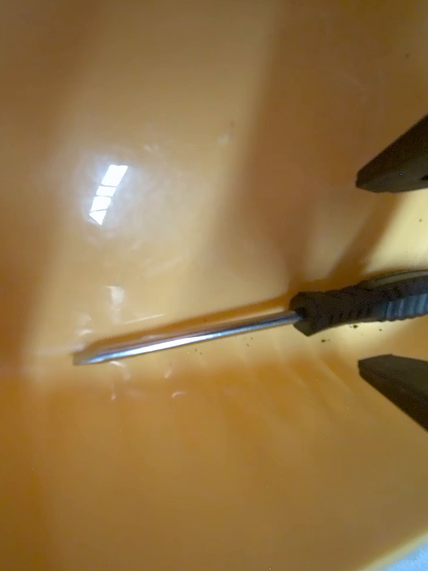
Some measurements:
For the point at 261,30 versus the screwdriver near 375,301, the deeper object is the screwdriver near 375,301.
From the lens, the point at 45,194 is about 7 cm away.
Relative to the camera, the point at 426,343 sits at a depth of 12 cm.
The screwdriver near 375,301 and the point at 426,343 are 3 cm apart.
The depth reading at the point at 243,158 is 9 cm.
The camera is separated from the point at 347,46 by 9 cm.
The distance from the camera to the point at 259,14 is 8 cm.
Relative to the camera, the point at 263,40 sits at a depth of 8 cm.
